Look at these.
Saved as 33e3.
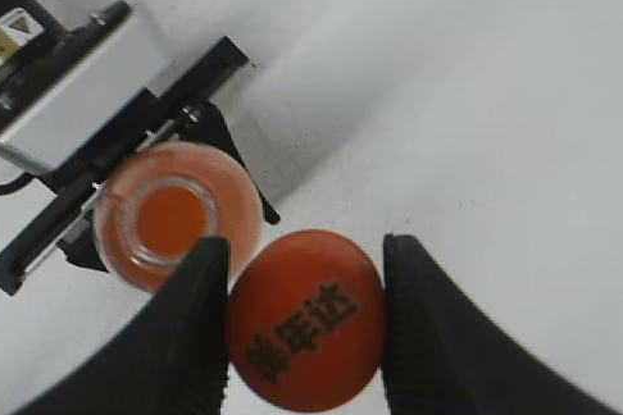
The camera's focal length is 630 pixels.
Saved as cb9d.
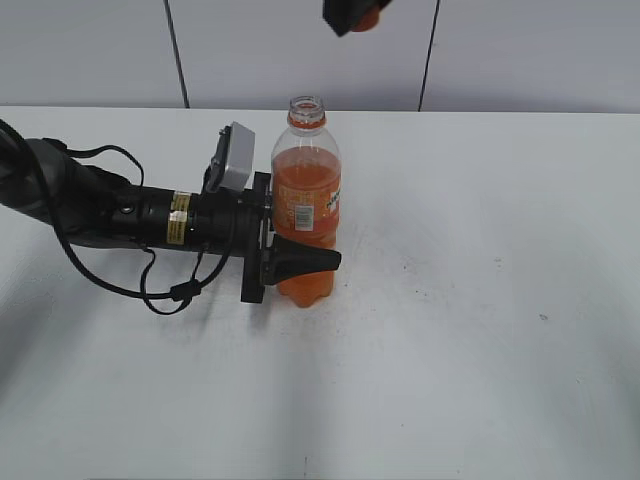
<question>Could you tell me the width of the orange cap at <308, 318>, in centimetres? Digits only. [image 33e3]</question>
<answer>3</answer>
